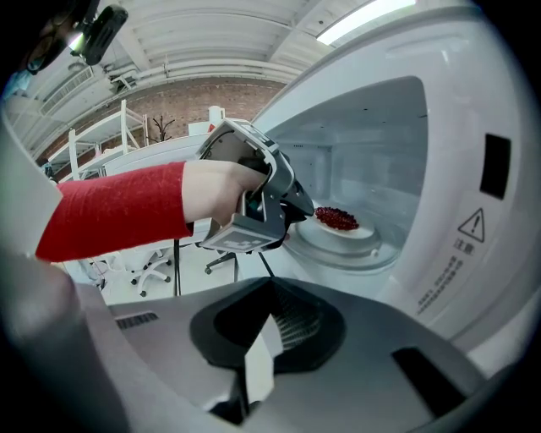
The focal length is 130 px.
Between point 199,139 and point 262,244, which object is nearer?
point 262,244

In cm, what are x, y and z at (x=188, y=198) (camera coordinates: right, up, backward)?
(-6.9, 1.3, -9.8)

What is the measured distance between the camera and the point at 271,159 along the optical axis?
0.12m

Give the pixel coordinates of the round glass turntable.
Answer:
(347, 247)

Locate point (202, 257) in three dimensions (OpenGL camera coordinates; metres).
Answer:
(-0.753, -0.490, -1.288)

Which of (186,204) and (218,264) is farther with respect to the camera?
(218,264)

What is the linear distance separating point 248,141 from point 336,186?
12.14 inches

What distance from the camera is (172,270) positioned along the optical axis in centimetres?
107.6

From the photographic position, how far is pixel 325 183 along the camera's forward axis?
350 millimetres

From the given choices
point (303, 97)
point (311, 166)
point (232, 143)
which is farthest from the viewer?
point (311, 166)

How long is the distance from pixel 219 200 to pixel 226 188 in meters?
0.01

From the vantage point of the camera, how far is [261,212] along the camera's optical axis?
11.5cm

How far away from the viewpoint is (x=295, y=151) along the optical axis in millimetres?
294

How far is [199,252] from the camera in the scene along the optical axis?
4.506ft

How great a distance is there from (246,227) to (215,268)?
1.28 meters

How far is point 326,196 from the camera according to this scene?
14.41 inches

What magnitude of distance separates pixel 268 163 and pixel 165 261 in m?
1.62

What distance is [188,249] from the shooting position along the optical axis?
4.661 feet
